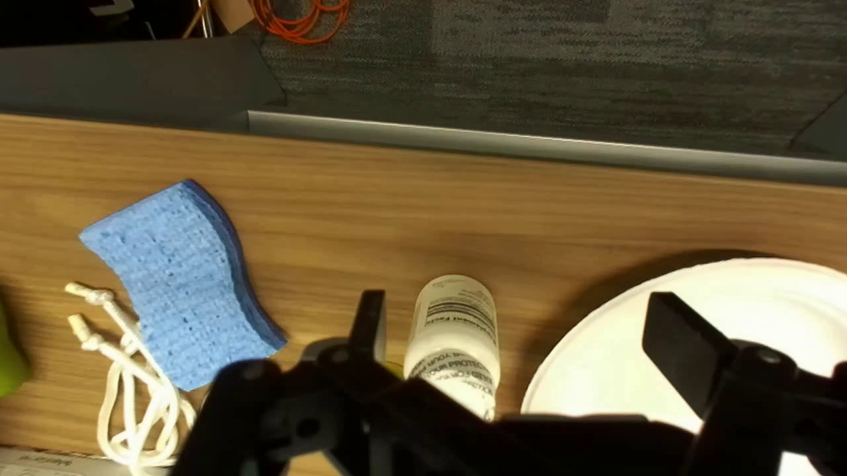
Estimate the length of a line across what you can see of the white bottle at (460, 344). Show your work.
Physical span ~ 4.1 cm
Edge pixels: (409, 338), (499, 350)
Span in the image = sqrt((499 - 409)**2 + (350 - 338)**2) = 91 px
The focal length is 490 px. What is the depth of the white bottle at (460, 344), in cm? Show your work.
Depth = focal length * physical span / span in the image = 490 * 4.1 / 91 = 22.1 cm
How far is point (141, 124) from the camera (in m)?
0.26
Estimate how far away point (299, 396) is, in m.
0.11
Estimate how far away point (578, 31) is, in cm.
119.6
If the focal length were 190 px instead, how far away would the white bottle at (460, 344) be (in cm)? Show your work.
Depth = focal length * physical span / span in the image = 190 * 4.1 / 91 = 8.6 cm
